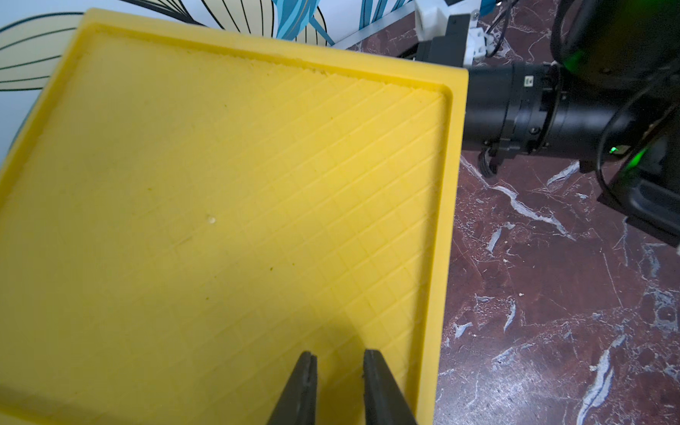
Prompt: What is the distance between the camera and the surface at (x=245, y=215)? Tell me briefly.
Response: Depth: 11.7 cm.

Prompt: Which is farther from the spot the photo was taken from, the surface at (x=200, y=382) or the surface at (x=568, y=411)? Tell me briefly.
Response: The surface at (x=568, y=411).

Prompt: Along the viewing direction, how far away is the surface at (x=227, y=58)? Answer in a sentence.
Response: Its depth is about 13.5 cm.

